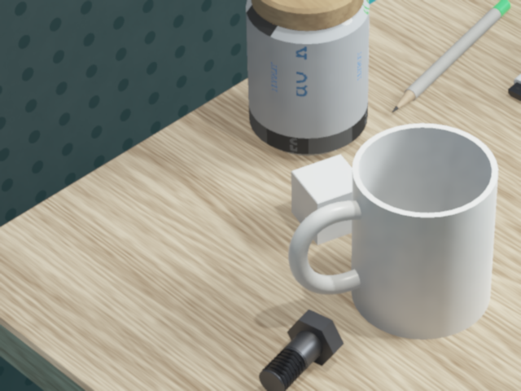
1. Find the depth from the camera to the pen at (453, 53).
1.4 m
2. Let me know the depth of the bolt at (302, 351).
1.2 m
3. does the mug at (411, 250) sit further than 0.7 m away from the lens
yep
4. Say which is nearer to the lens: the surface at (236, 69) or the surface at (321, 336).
the surface at (321, 336)
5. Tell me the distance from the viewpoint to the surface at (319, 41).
1.2 m
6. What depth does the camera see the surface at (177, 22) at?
1.7 m
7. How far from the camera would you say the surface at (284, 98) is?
1.3 m
